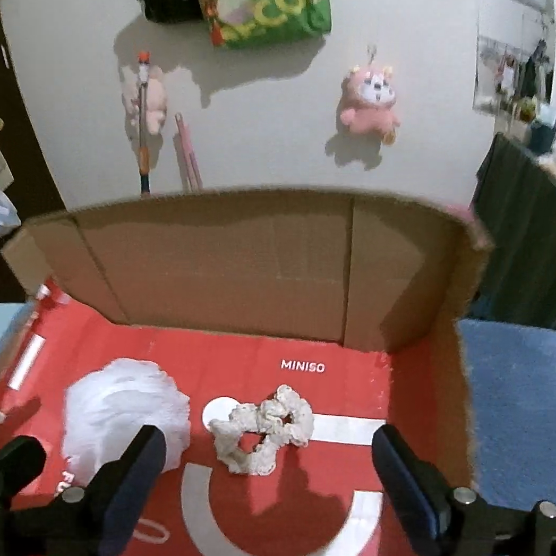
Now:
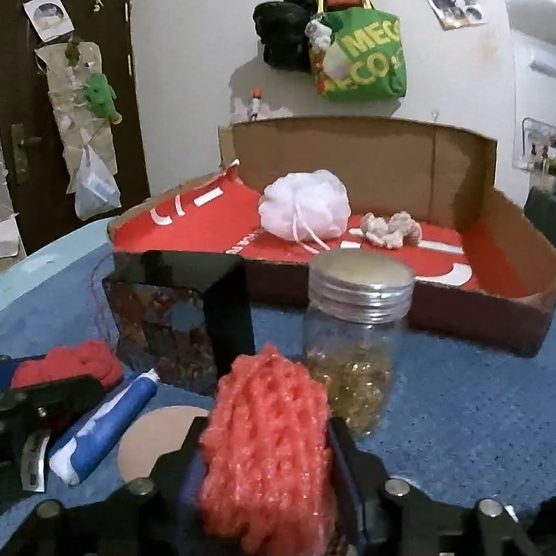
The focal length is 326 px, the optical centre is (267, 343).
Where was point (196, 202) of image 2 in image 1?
[13, 384]
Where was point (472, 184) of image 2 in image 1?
[423, 292]
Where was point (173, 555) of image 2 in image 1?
on the gripper
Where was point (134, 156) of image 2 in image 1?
[28, 154]
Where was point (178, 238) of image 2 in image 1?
hidden
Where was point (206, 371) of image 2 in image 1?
out of view
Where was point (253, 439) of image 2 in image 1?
out of view
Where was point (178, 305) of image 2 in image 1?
out of view
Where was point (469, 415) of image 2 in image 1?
out of view
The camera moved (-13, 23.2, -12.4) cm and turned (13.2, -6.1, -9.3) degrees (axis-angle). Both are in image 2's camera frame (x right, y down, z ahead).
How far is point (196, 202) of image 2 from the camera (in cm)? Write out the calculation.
In image 1: (13, 384)
Lens distortion: too large to triangulate
Depth ≈ 37.2 cm
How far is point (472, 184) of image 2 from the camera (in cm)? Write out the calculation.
In image 1: (423, 292)
Lens distortion: too large to triangulate
Depth ≈ 31.5 cm
